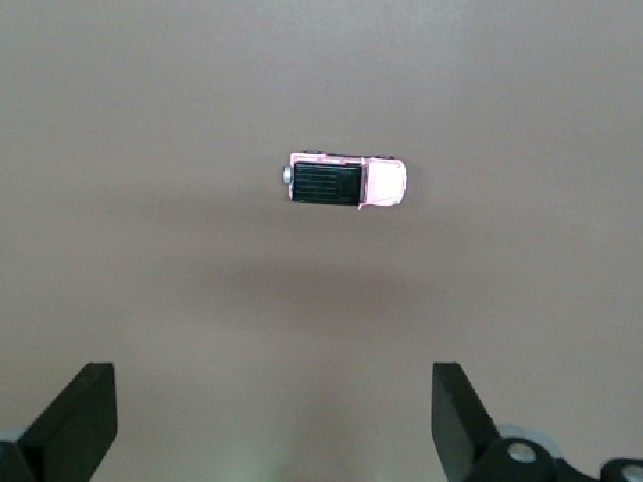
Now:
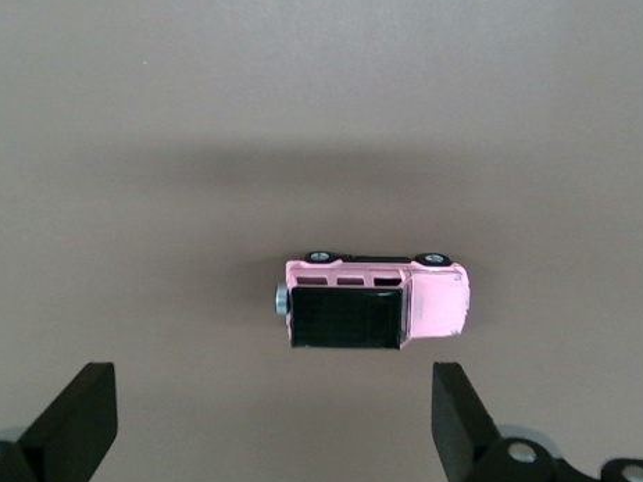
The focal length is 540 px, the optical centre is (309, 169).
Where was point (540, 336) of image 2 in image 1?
[451, 210]
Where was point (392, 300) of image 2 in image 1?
[356, 173]
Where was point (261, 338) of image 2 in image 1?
[271, 203]
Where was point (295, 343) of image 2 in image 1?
[294, 198]
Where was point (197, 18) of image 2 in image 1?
out of view
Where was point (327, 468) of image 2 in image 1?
[309, 298]
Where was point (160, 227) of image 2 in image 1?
[212, 125]
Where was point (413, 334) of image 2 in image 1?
[368, 200]
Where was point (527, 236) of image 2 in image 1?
[443, 143]
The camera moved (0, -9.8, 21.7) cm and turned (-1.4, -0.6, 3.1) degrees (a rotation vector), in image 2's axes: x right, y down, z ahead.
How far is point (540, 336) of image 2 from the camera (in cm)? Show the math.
In image 1: (451, 210)
Lens distortion: small
Corrected for the turn = (451, 210) rotated by (1.4, 0.6, -3.1) degrees = (459, 189)
Shift in y = 189 - 336 = -147 px
Pixels from centre = 189 - 169 = 20 px
Depth = (focal length * move down - pixels from centre * move ahead) / shift = (540 * (-9.8) - 20 * 21.7) / (-147) = (-5292 - 434) / (-147) = -5726 / (-147) = 39.0 cm
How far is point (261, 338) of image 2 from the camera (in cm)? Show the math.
In image 1: (271, 203)
Lens distortion: small
Corrected for the turn = (271, 203) rotated by (1.4, 0.6, -3.1) degrees = (278, 192)
Shift in y = 192 - 338 = -146 px
Pixels from centre = 192 - 169 = 23 px
Depth = (focal length * move down - pixels from centre * move ahead) / shift = (540 * (-9.8) - 23 * 21.7) / (-146) = (-5292 - 499.1) / (-146) = -5791.1 / (-146) = 39.7 cm
